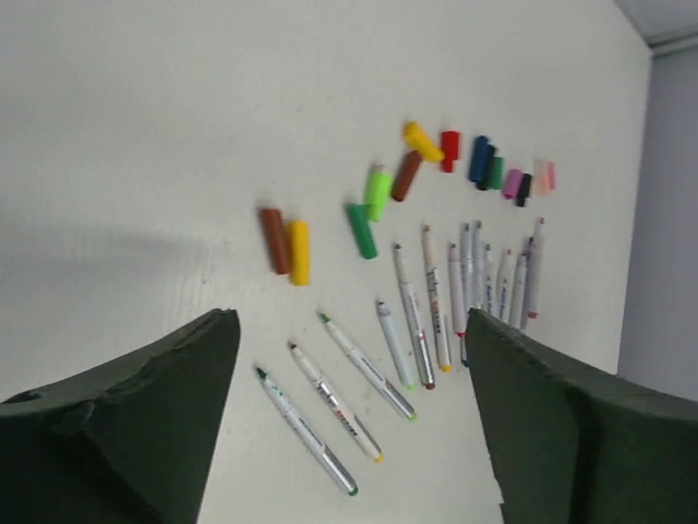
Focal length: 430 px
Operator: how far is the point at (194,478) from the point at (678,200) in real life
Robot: 804 mm
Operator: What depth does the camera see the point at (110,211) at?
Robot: 211 mm
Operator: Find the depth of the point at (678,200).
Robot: 666 mm
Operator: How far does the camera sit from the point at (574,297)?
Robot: 554 mm
